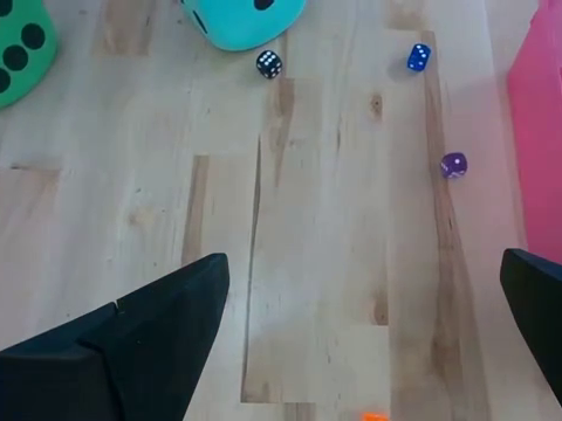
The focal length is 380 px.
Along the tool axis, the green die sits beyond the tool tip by 167 mm.
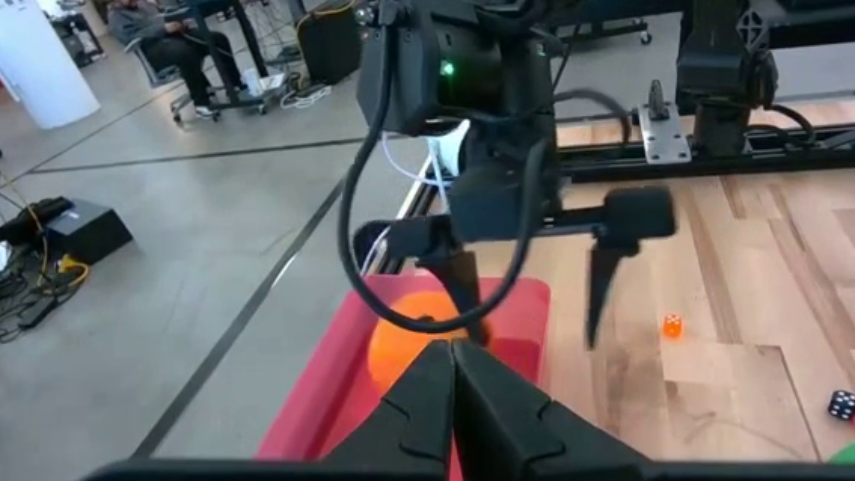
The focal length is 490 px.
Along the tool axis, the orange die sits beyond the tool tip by 281 mm.
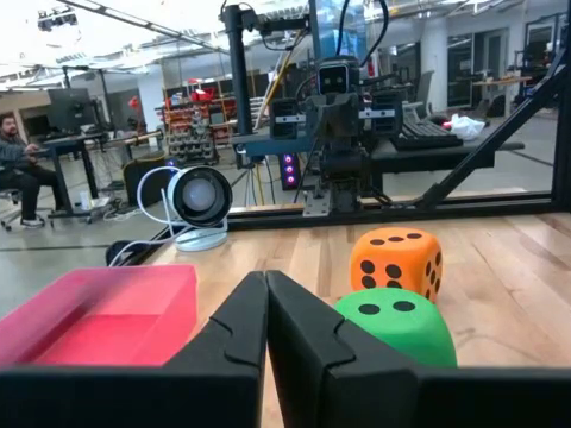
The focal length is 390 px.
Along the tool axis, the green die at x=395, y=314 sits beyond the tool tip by 156 mm.
